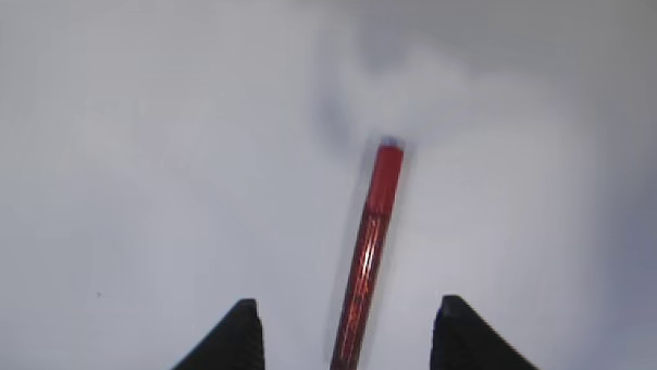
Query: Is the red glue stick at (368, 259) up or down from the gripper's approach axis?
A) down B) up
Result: A
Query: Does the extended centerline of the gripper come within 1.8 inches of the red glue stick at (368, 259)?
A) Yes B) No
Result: B
